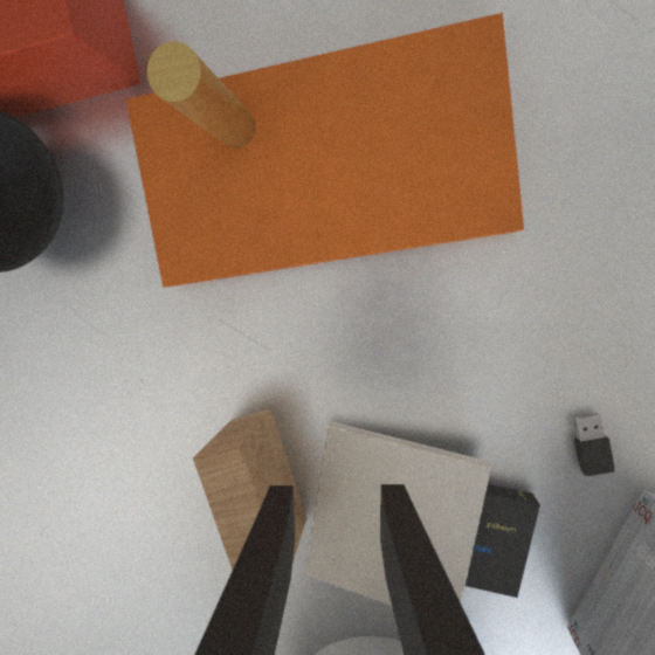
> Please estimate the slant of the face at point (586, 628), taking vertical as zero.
0°
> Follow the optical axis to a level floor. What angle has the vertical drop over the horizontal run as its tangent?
79°
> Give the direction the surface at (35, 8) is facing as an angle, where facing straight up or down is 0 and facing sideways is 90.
0°
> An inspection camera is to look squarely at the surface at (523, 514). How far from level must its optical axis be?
90°
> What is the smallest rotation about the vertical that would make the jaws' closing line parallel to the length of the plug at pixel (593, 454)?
76°
